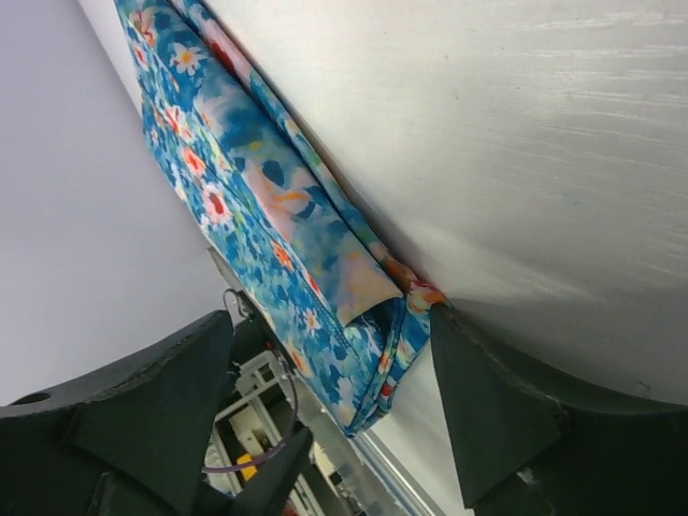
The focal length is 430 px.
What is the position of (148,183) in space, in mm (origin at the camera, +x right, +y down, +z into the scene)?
(-380, -150, 813)

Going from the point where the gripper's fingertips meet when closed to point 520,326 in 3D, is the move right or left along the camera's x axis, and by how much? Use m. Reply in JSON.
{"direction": "right", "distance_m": 0.055}

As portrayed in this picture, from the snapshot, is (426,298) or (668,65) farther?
(426,298)

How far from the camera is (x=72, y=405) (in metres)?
0.07

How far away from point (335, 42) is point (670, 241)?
0.10 meters

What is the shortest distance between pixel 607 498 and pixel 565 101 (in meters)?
0.06

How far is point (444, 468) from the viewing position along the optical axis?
0.25 m

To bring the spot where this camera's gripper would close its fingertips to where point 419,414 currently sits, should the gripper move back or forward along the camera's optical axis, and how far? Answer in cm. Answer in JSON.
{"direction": "forward", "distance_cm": 8.7}

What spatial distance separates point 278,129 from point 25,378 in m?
0.89

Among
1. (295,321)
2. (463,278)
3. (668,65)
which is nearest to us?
(668,65)

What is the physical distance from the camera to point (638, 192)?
0.07 metres

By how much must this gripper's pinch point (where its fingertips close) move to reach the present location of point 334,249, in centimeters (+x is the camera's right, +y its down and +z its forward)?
(0.1, -2.3, 0.6)

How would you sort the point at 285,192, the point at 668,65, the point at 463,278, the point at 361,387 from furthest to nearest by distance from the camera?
the point at 361,387 > the point at 285,192 > the point at 463,278 > the point at 668,65

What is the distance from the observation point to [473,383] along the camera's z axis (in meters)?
0.10

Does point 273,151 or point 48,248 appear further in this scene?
point 48,248

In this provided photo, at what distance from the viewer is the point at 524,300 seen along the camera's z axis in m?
0.11

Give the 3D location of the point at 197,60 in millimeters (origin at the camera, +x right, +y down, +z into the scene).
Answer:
(-68, -92, 194)

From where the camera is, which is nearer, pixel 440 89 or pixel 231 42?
pixel 440 89

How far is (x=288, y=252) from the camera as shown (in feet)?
0.56

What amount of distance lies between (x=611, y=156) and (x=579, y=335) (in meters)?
0.05

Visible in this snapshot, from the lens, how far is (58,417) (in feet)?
0.20

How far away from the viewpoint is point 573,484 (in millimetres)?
61

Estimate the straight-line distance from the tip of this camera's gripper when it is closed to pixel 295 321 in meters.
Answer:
0.15

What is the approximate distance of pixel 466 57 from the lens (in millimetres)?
88

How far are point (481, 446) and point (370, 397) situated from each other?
150 millimetres

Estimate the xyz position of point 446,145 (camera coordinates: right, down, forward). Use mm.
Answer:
(25, -29, 107)

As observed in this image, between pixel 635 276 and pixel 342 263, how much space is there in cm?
9.2
